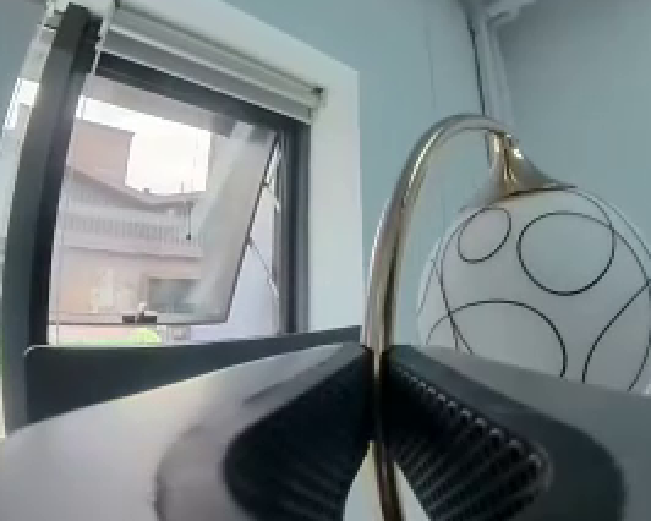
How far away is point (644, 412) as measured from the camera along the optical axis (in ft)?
0.196

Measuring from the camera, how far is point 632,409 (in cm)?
6.2

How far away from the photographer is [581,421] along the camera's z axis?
0.063 metres

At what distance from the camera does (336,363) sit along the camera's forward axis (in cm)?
9.9

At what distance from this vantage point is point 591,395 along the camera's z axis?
0.071 m

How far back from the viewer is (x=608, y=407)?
0.213 ft

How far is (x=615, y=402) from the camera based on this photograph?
0.066 m

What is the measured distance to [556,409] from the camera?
0.226ft
